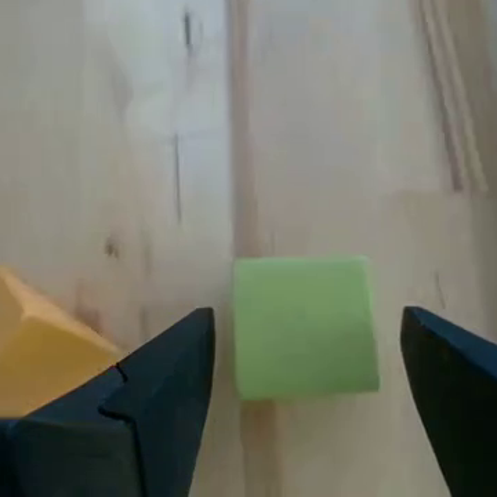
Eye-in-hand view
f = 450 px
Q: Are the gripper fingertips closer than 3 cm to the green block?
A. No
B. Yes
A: B. Yes
